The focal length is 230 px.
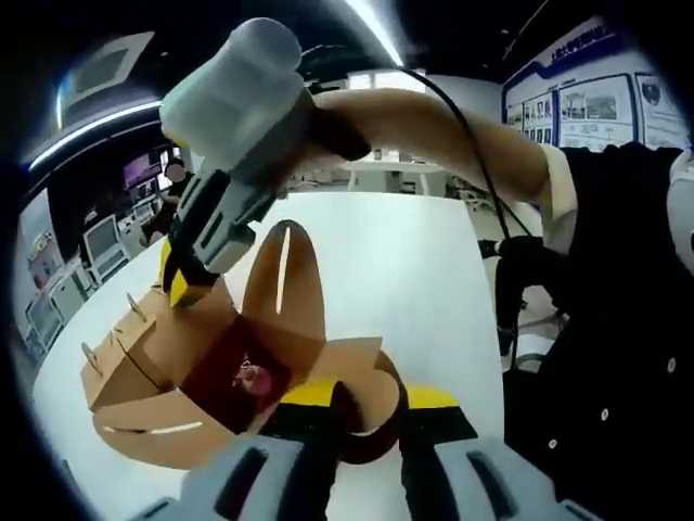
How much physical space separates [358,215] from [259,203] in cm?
54.3

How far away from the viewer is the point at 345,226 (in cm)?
57.0

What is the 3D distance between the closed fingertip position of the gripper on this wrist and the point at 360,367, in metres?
0.001

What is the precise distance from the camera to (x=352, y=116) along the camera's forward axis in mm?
126

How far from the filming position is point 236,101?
0.208 ft

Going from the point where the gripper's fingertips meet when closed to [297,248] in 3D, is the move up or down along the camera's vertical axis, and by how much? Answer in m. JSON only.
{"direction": "up", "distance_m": 0.074}

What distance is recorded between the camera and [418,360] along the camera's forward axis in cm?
24.1

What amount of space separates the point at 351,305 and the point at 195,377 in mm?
227

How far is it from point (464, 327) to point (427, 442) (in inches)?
9.56

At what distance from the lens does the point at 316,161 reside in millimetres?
131

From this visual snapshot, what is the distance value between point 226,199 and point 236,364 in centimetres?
14.9

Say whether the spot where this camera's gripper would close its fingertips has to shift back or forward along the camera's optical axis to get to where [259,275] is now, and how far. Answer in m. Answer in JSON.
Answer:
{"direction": "forward", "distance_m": 0.062}

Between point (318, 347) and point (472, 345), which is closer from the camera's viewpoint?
point (318, 347)

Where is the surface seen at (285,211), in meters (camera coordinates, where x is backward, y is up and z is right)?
(-0.729, 0.230, -0.267)

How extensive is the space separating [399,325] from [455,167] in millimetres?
198

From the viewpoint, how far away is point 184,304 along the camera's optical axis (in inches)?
5.44

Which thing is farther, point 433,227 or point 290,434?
point 433,227

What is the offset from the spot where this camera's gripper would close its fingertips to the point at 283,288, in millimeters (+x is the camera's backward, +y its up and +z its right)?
(-55, 42, -63)

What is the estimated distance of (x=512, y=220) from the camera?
2.687m

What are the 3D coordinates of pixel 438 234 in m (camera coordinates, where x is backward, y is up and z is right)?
(-0.509, 0.101, 0.174)

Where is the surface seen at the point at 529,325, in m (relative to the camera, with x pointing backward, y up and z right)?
(-1.092, -0.280, 0.994)

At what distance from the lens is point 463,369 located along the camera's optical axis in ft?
0.735

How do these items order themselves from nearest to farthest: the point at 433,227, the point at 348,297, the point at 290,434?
the point at 290,434
the point at 348,297
the point at 433,227

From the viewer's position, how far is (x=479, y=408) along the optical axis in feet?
0.597

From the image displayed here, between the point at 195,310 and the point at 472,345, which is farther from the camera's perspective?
the point at 472,345

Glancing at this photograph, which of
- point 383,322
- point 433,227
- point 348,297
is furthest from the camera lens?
point 433,227

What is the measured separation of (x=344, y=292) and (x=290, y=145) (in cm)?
26.3
